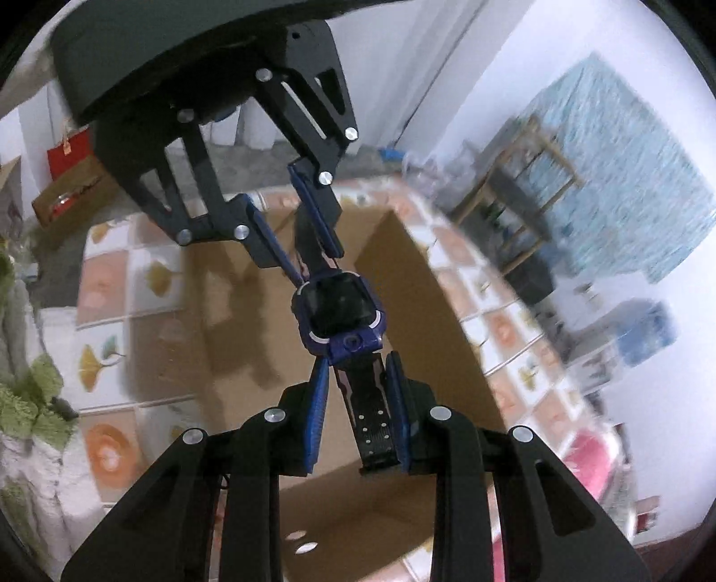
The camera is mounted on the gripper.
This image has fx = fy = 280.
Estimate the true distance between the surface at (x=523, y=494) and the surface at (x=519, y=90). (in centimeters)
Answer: About 190.1 cm
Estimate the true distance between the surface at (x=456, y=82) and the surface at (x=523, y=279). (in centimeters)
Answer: About 112.8 cm
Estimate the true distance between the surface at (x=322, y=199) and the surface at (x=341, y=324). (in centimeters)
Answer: About 6.3 cm
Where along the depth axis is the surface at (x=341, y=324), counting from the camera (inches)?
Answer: About 4.8 in
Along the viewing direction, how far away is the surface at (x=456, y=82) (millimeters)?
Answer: About 1089 mm
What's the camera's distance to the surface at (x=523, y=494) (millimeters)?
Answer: About 43 mm
